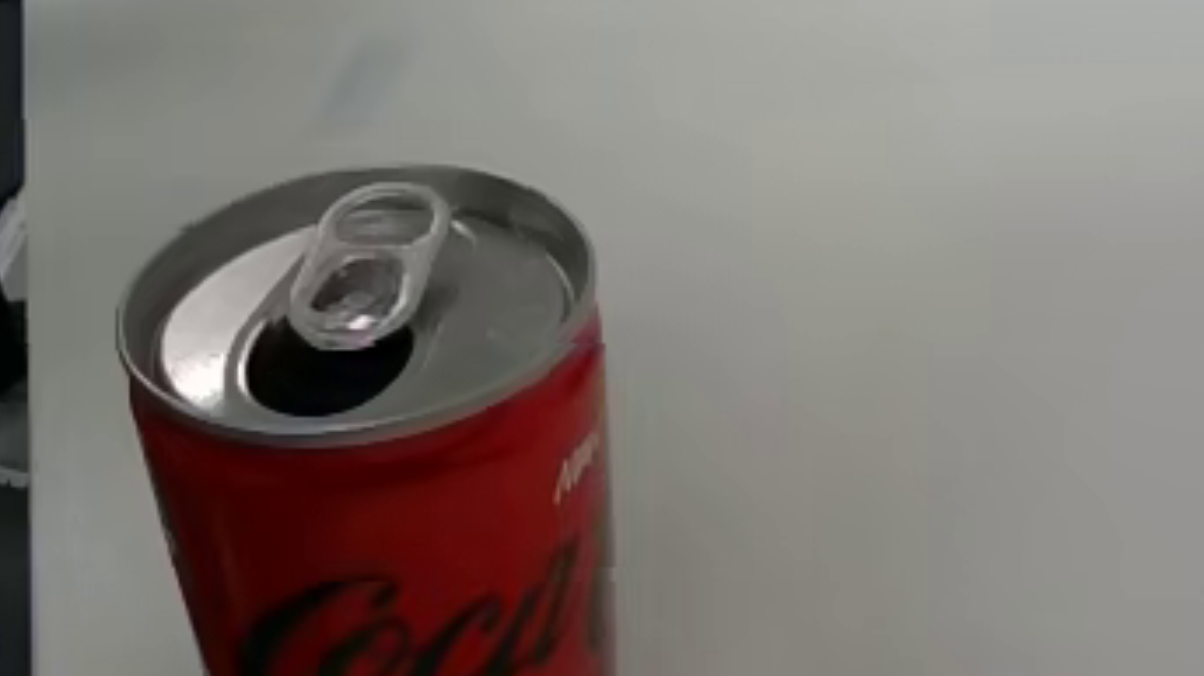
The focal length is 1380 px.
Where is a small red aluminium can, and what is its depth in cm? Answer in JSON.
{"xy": [400, 593], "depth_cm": 14.0}
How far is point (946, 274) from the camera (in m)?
0.323
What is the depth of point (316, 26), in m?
0.485
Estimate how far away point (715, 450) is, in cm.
27.9
